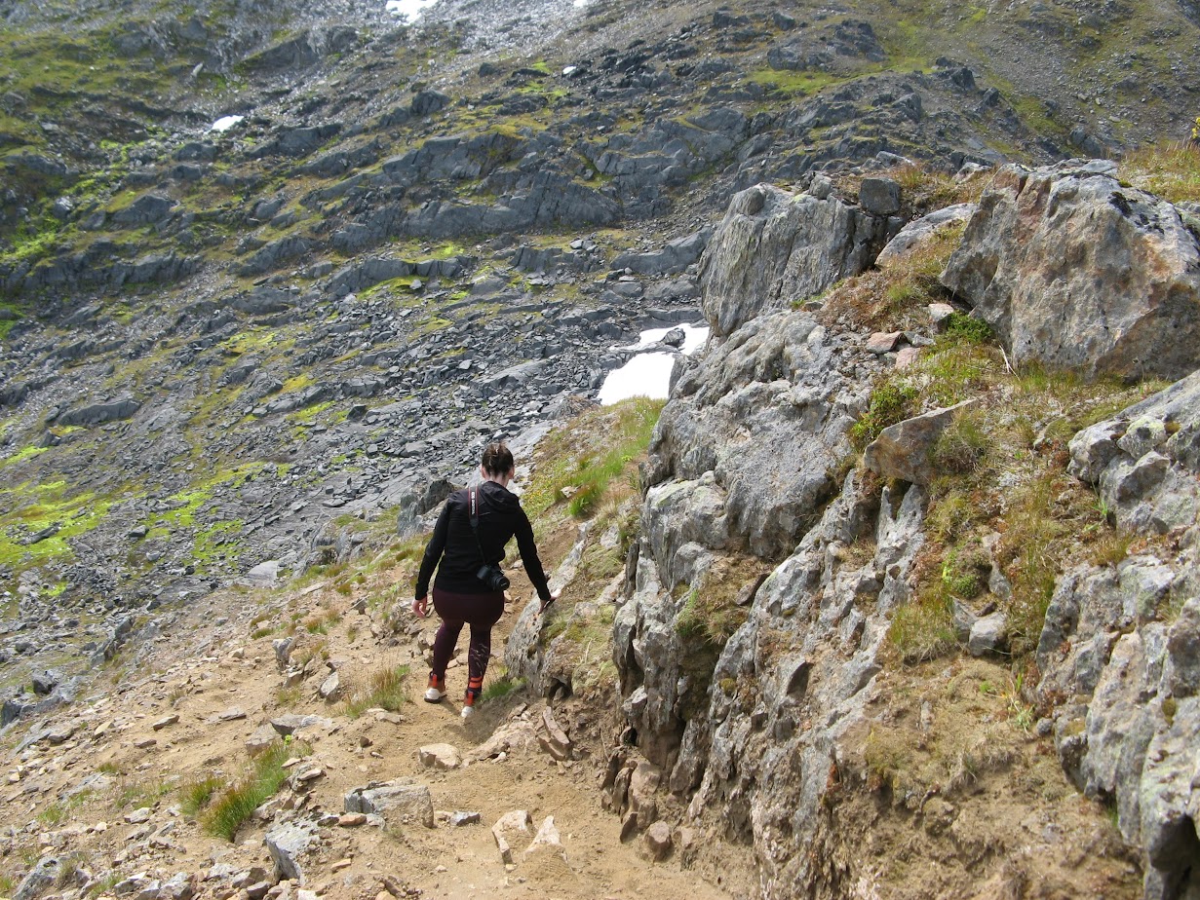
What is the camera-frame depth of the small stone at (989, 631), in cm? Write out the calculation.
Edge pixels: (1003, 613), (972, 655)
True size across the line of sight ≈ 29.8 cm
Size in the image = sqrt((1003 - 972)^2 + (655 - 613)^2) = 52 px
Focal length ≈ 780 px
Distance from the camera = focal length * true size / size in the image = 780 * 29.8 / 52 = 447.0 cm
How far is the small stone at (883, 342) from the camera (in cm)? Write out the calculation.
Edge pixels: (865, 343), (898, 341)
True size across the line of sight ≈ 30.9 cm
Size in the image = sqrt((898 - 865)^2 + (343 - 341)^2) = 33 px
Distance from the camera = focal length * true size / size in the image = 780 * 30.9 / 33 = 730.4 cm
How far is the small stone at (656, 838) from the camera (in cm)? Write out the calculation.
Edge pixels: (658, 820), (658, 860)
True size across the line of sight ≈ 29.0 cm
Size in the image = 860 - 820 = 40 px
Distance from the camera = focal length * true size / size in the image = 780 * 29.0 / 40 = 565.5 cm
